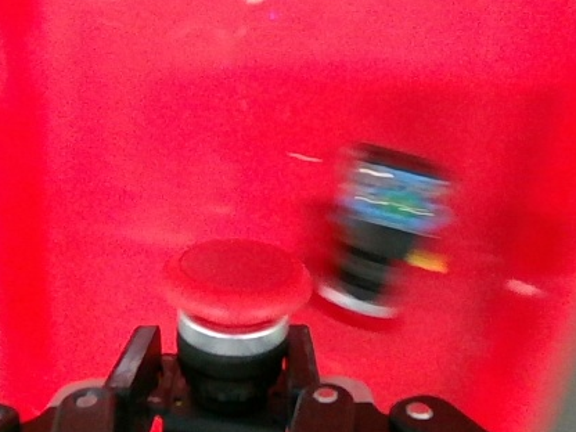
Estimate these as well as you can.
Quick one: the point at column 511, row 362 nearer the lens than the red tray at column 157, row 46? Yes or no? No.
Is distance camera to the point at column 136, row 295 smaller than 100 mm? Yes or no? No.
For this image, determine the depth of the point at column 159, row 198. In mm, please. Around 239 mm.
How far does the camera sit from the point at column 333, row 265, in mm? It's 241 mm away.
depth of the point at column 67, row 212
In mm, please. Estimated at 242 mm.
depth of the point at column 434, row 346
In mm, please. About 272 mm from the camera.
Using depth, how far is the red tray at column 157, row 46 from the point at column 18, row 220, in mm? It's about 101 mm.
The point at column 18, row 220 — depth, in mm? It's roughly 235 mm from the lens.
